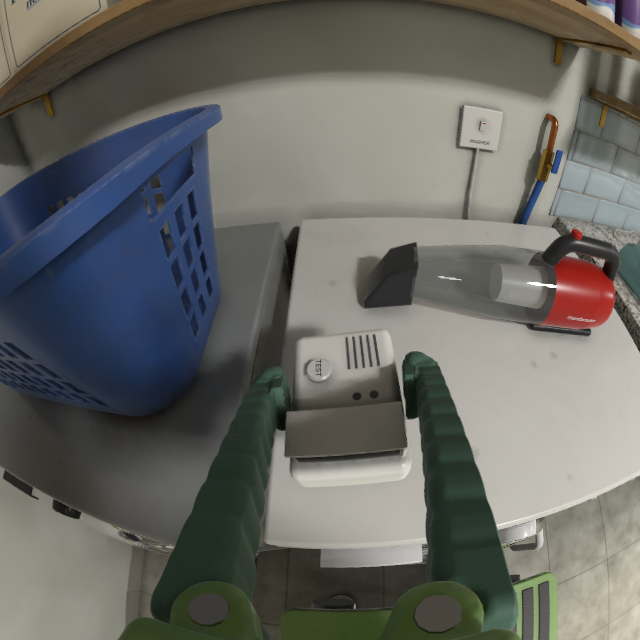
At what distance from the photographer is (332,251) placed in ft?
1.672

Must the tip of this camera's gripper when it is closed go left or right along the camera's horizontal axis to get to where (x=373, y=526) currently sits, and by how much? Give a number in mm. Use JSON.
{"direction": "right", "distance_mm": 30}

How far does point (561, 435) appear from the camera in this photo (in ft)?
0.860

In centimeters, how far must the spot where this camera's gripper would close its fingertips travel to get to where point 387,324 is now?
18.8

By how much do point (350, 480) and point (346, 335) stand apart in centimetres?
11.3

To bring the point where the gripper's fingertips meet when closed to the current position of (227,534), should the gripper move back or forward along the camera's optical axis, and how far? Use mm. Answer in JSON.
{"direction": "back", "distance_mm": 159}

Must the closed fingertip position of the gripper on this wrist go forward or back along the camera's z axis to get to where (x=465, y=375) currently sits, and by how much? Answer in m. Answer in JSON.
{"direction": "forward", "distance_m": 0.107}

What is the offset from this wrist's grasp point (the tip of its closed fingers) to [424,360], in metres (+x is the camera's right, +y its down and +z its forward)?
(0.055, -0.022, -0.021)

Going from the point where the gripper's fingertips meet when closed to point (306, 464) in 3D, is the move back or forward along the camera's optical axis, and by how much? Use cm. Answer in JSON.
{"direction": "back", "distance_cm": 5.0}

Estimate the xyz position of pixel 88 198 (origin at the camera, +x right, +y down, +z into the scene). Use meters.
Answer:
(-0.126, -0.066, 0.122)

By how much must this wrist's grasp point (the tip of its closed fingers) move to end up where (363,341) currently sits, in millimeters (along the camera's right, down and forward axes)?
(15, -34, 9)

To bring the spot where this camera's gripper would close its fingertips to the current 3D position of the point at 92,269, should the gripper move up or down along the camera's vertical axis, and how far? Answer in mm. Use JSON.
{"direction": "up", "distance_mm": 84}

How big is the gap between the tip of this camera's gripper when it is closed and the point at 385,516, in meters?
0.142

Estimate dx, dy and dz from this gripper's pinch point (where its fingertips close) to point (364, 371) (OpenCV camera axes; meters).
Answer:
(0.013, -0.013, -0.009)

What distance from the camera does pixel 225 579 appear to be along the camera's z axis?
53 millimetres

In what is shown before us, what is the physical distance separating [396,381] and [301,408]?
70 mm

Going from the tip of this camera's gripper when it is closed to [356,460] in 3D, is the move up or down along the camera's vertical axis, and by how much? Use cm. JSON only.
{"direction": "down", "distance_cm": 3.7}

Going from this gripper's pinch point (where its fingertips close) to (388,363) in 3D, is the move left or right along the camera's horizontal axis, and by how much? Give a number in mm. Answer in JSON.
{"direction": "right", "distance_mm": 31}

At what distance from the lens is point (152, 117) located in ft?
1.448

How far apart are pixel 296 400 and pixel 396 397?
7.1 centimetres
